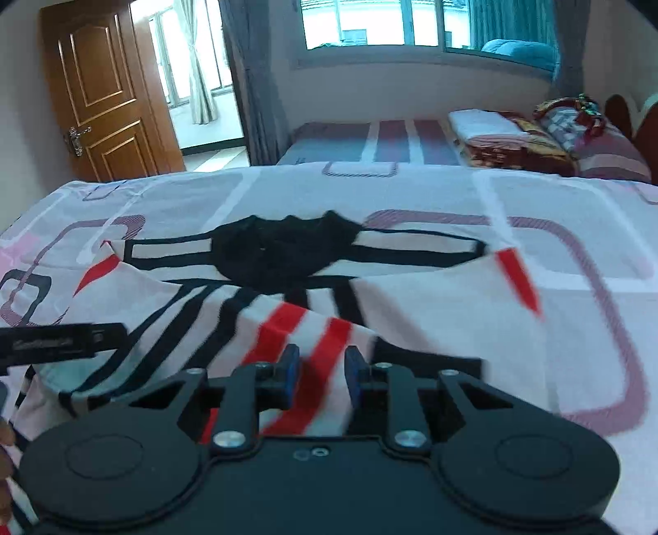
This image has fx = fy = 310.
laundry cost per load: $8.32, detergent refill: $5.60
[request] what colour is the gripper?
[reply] Black
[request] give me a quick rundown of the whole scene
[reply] A striped garment is spread out on a bed with a patterned sheet, with a black gripper in the foreground. Behind it there's another bed area with a striped cover and folded bedding below a window. An open door and curtains are at the back left.
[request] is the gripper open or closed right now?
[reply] The gripper looks open, with a gap between its two jaws.
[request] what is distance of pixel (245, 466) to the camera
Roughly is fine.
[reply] 5 cm
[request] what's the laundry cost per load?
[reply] $8.32
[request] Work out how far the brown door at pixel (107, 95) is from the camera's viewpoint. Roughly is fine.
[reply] 136 cm
